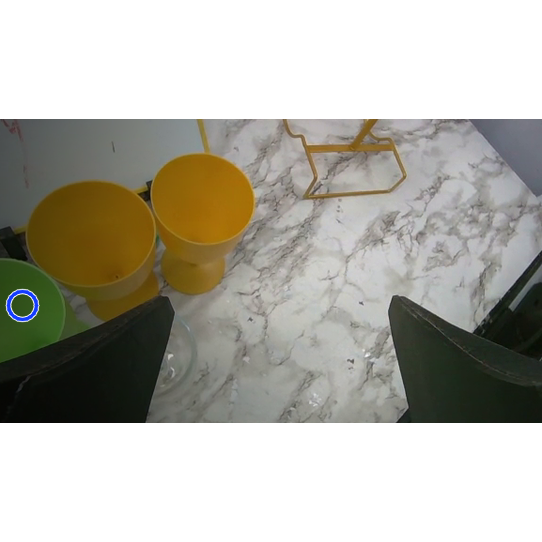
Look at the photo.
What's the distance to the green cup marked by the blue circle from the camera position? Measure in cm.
It's roughly 28.7 centimeters from the lens.
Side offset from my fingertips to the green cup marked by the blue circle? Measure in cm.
Something like 21.0 centimeters left.
